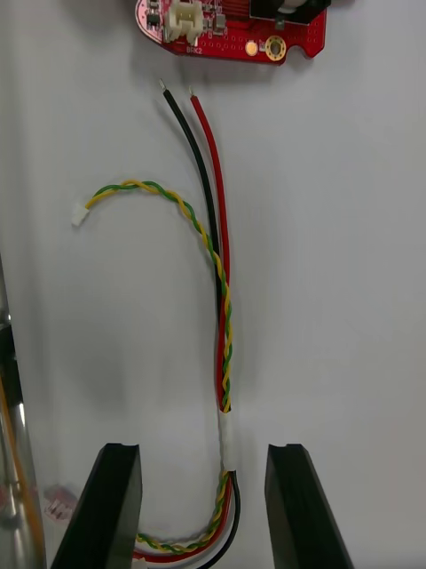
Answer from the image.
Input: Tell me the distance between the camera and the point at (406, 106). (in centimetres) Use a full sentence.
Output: The z-distance from the camera to the point at (406, 106) is 10.6 cm.
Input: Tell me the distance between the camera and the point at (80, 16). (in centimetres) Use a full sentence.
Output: The z-distance from the camera to the point at (80, 16) is 9.1 cm.
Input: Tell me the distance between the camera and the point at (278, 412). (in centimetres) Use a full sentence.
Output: The z-distance from the camera to the point at (278, 412) is 12.5 cm.
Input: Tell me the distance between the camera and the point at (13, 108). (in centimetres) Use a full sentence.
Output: The z-distance from the camera to the point at (13, 108) is 9.5 cm.
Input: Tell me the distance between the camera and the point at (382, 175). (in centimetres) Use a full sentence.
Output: The z-distance from the camera to the point at (382, 175) is 11.0 cm.
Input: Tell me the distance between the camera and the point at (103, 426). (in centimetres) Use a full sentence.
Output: The z-distance from the camera to the point at (103, 426) is 11.9 cm.
